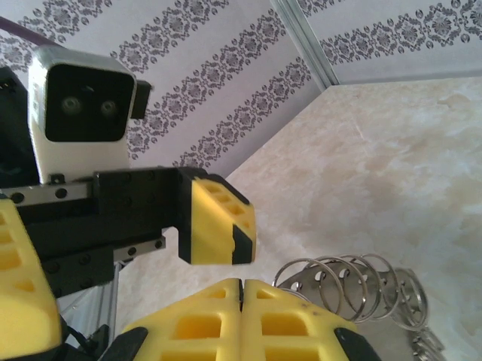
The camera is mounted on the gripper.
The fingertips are 20.8 centimeters off the table.
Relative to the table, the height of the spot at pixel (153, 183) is 22.6 centimeters.
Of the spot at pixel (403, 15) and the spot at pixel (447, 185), the spot at pixel (403, 15) is higher.
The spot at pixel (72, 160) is 26.7 centimeters above the table.
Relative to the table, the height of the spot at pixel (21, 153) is 29.0 centimeters.
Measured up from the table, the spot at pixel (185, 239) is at 18.4 centimeters.
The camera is 27.1 centimeters above the table.
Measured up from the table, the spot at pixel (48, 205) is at 25.8 centimeters.
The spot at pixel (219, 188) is 19.9 centimeters above the table.
